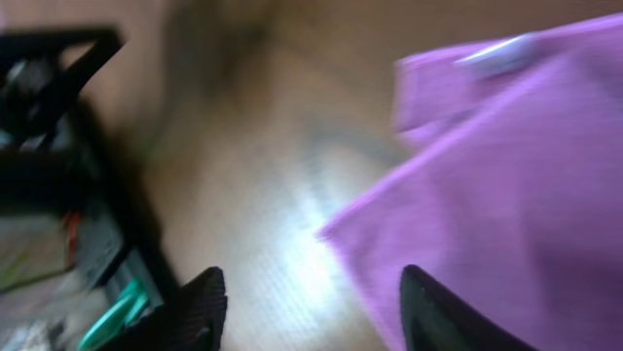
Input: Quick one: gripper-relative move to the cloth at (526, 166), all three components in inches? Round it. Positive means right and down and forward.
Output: 4, -1, 3
